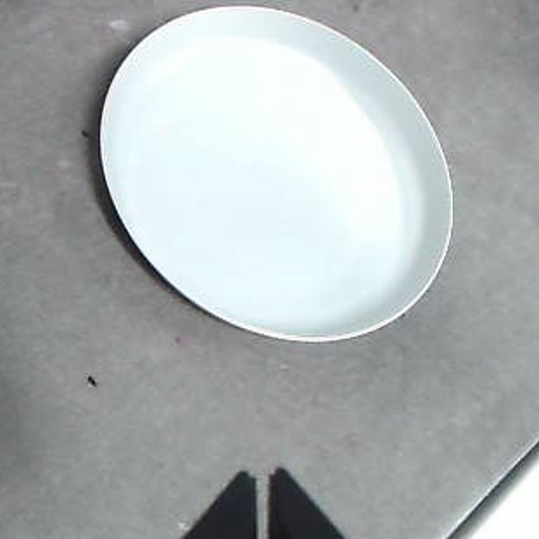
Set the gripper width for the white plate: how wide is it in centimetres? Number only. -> 18.7
